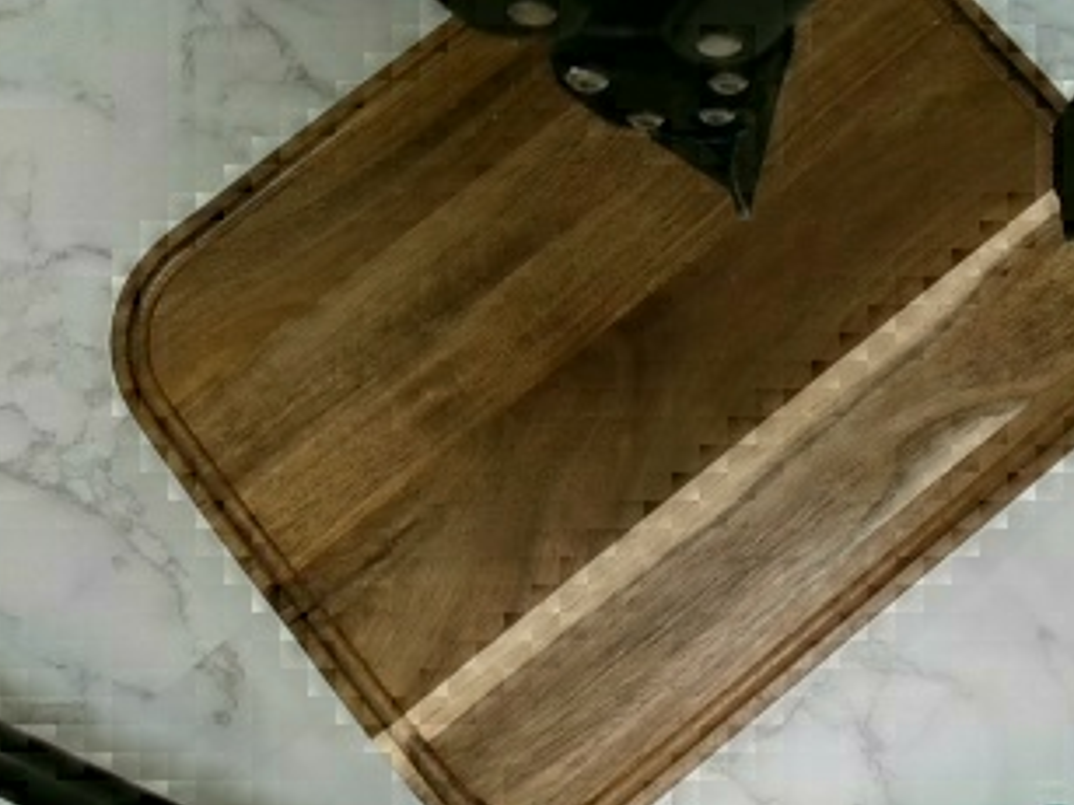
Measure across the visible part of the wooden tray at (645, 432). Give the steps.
Real size ≈ 39.1 cm
Edges: (284, 618), (1008, 38)
Size in pixels = √((1008 − 284)² + (618 − 38)²) = 928 px
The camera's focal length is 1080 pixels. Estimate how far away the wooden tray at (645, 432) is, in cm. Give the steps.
Depth = focal length × real size ÷ size in pixels = 1080 × 39.1 ÷ 928 = 45.5 cm
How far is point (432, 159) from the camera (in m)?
0.47
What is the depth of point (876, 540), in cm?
44.1
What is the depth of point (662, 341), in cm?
45.4
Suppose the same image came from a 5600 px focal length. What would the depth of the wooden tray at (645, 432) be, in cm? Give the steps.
Depth = focal length × real size ÷ size in pixels = 5600 × 39.1 ÷ 928 = 235.9 cm
